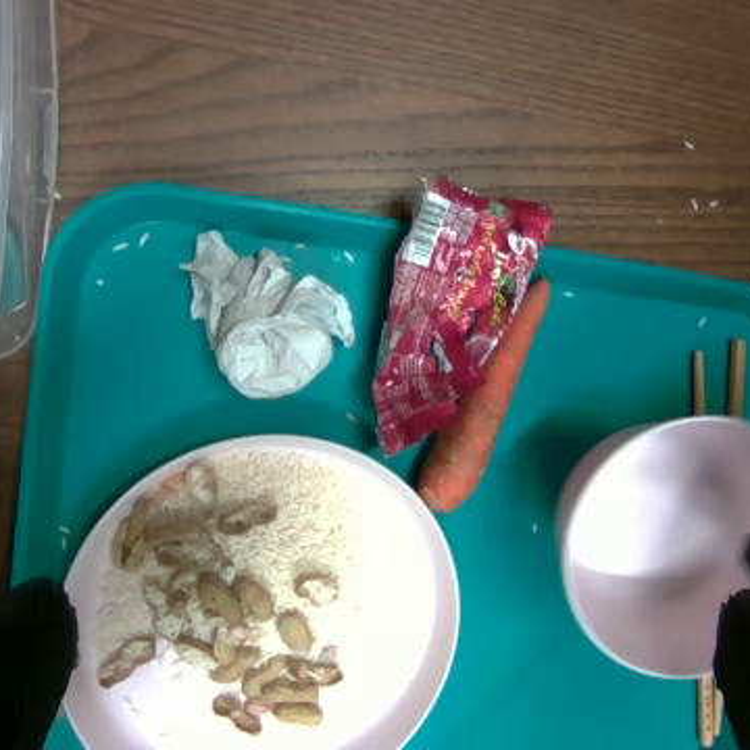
**Question:** Which way, leftward or rightward in the camera's view, must the white tissue be slid to knock into the red crinkled snack wrapper?
Options: rightward | leftward
**Answer:** rightward

**Question:** Which direction should the white tissue be nudged, left or right, to bring it sideways toward the red crinkled snack wrapper in the picture?
Options: right | left
**Answer:** right

